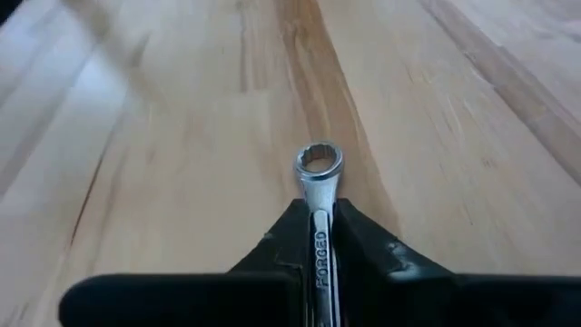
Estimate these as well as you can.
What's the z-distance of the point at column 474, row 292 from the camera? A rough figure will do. about 34 mm
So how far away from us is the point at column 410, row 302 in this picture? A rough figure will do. about 48 mm
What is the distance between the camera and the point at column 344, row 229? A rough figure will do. about 85 mm
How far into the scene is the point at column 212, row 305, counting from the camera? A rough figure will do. about 35 mm
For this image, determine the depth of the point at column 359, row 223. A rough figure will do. about 83 mm
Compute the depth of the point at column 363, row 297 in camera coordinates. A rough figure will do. about 70 mm
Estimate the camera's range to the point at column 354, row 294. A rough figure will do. about 78 mm
